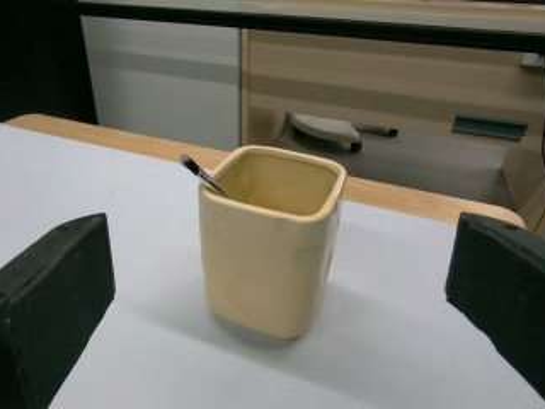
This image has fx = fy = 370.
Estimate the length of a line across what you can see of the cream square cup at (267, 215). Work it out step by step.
Real size: about 12.7 cm
Edges: (247, 326), (279, 150)
Apparent size = sqrt((279 - 247)^2 + (326 - 150)^2) = 179 px
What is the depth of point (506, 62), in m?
1.113
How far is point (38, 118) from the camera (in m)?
0.673
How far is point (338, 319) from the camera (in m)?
0.280
